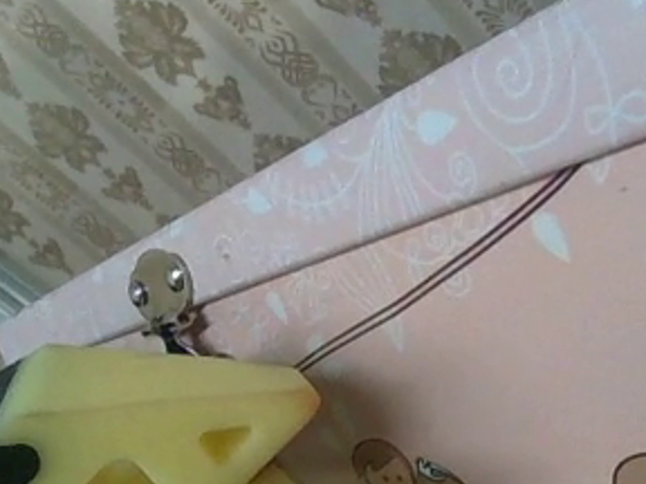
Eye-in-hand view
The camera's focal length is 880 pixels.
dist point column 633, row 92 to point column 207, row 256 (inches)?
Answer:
around 3.2 inches
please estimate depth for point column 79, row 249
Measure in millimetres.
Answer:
around 839 millimetres
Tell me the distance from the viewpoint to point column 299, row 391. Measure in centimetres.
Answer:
around 11.0 centimetres
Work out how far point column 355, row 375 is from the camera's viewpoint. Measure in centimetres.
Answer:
around 13.5 centimetres
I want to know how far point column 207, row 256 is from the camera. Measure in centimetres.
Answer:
around 14.4 centimetres
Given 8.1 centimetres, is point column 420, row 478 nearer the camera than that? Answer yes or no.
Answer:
no
